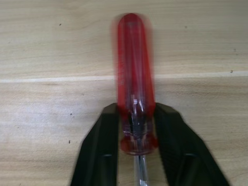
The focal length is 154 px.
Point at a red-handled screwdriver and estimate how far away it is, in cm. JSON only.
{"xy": [135, 85], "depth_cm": 9.1}
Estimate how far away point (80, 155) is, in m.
0.062
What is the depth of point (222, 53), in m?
0.112
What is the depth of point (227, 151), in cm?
10.1
